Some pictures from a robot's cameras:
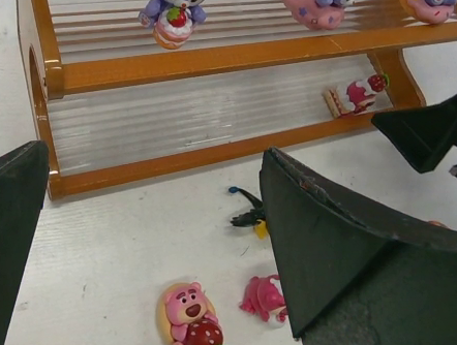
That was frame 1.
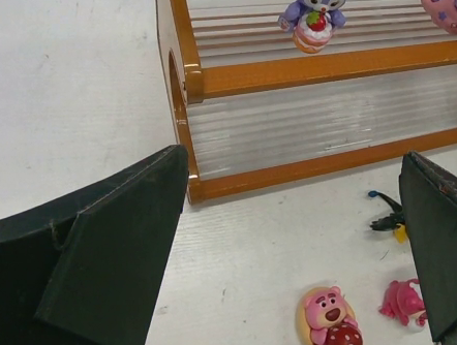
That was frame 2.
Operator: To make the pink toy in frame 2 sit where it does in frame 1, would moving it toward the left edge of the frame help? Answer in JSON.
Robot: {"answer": "yes"}
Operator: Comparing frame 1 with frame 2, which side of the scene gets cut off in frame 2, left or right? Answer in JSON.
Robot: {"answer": "right"}
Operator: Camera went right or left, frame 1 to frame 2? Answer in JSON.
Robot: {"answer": "left"}
